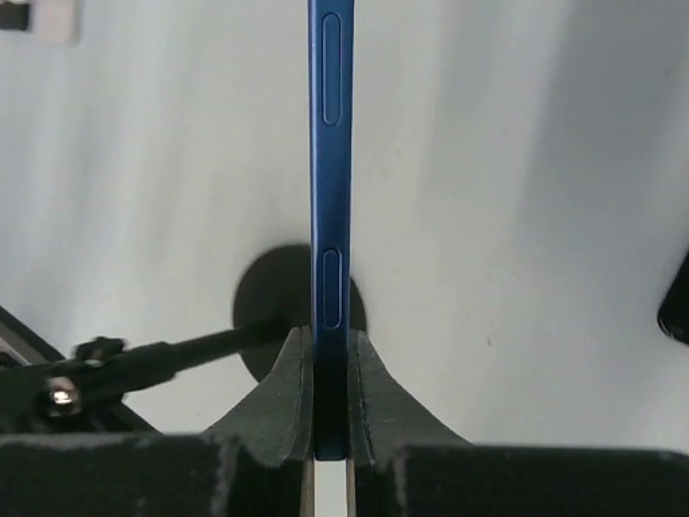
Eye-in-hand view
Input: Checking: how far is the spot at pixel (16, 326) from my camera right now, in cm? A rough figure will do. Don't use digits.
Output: Sixty-three centimetres.
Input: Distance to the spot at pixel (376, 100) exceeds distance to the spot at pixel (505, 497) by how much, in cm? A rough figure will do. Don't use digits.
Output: Thirty centimetres.
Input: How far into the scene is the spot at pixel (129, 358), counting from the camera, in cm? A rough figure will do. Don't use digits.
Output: Twenty-five centimetres.
